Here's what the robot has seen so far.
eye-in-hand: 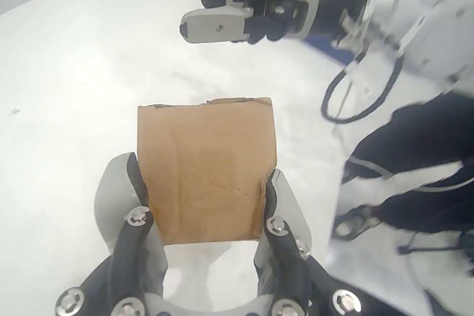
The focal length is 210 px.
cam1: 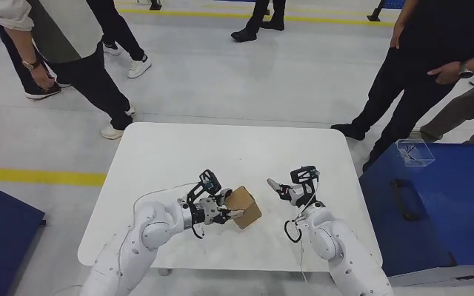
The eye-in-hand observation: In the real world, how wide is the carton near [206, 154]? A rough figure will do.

8 centimetres.

